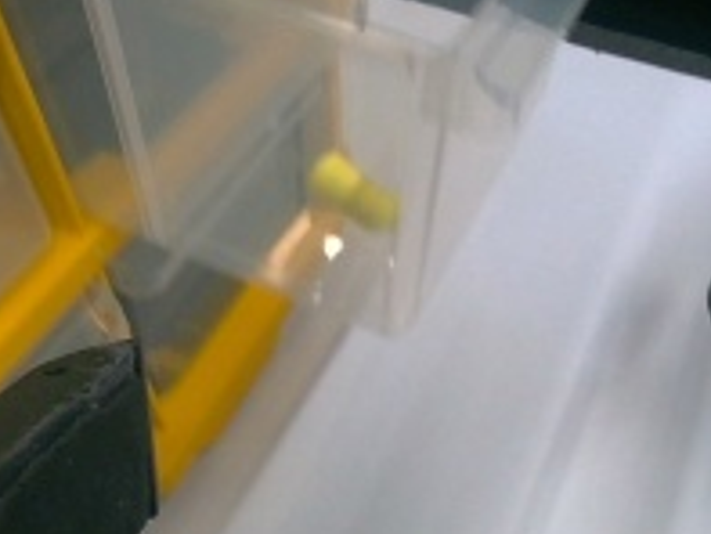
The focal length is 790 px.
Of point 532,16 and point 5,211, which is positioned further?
point 5,211

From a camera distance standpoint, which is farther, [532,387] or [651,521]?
[532,387]

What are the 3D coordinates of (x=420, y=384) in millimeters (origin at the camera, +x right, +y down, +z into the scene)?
(27, 48, 317)

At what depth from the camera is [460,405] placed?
309mm

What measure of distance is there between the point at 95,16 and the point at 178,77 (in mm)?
17

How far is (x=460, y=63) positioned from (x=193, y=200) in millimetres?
79

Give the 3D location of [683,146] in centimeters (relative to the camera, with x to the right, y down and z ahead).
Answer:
(17.7, -6.5, 41.2)

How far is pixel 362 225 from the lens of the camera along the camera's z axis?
0.16 metres

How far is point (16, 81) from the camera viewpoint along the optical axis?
0.565ft

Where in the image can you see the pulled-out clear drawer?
(449, 55)

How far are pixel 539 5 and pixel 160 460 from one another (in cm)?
19.4

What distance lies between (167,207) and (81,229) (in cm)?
3.3

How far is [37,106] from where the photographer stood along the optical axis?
0.18 metres

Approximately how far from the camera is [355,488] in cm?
28.7

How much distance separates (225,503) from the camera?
0.28m

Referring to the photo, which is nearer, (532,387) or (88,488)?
(88,488)

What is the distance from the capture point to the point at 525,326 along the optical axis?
13.16 inches

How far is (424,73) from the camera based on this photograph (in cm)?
12.6
